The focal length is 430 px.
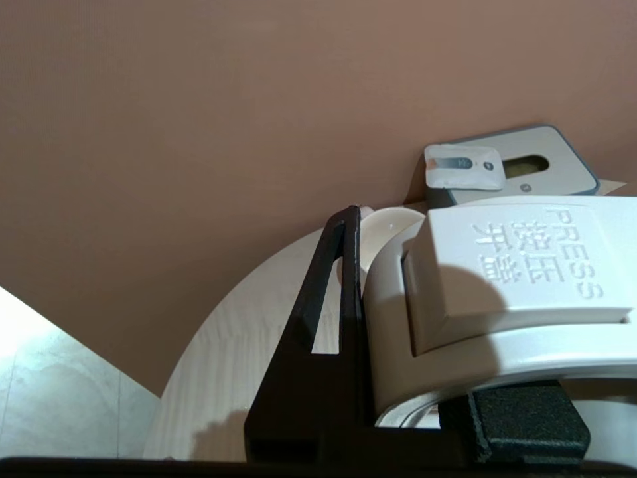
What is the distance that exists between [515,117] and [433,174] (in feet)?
0.453

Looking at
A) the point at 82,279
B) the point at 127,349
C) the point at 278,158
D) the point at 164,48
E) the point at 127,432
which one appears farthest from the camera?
the point at 127,432

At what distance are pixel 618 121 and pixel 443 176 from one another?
0.302 m

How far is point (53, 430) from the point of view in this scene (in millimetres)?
1244

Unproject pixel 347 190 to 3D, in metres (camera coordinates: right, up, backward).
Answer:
(0.037, 0.060, -0.540)

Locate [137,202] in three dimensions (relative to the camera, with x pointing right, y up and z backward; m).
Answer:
(-0.192, 0.038, -0.479)

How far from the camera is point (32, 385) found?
132.9 cm

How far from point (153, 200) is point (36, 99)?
14.4 cm

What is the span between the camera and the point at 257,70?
15.33 inches

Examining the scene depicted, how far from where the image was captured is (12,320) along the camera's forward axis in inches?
57.54

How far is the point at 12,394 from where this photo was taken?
131.7cm

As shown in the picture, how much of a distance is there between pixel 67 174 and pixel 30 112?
0.228ft

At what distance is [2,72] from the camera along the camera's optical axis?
348 mm

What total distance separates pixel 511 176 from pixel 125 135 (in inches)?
15.91

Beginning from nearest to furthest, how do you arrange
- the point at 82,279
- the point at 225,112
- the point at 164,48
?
the point at 164,48
the point at 225,112
the point at 82,279

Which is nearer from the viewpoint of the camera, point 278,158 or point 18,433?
point 278,158

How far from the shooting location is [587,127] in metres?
0.549

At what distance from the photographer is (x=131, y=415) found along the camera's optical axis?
4.084 ft

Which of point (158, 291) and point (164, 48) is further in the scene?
point (158, 291)

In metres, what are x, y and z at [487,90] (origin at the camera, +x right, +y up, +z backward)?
(0.187, 0.164, -0.463)

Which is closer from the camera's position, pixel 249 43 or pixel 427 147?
pixel 249 43

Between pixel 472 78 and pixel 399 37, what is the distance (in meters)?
0.105

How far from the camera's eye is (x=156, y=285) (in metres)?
0.603
